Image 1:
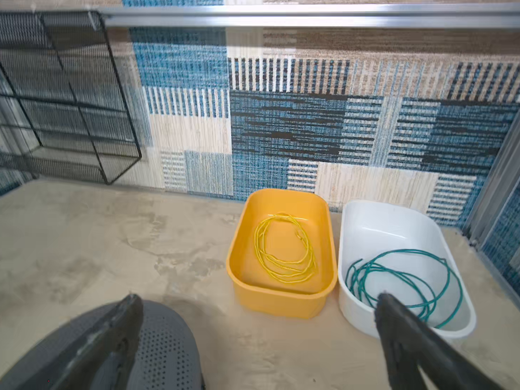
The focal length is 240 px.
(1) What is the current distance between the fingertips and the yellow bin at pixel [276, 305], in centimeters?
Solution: Roughly 26.8 centimeters.
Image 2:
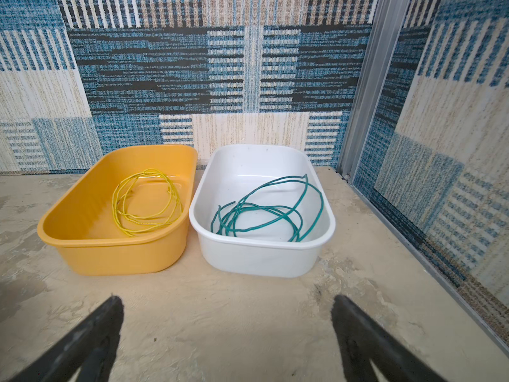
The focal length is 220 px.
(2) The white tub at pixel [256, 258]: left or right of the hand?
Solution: Right.
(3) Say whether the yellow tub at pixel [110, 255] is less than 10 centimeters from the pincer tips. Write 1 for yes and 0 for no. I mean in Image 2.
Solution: 0
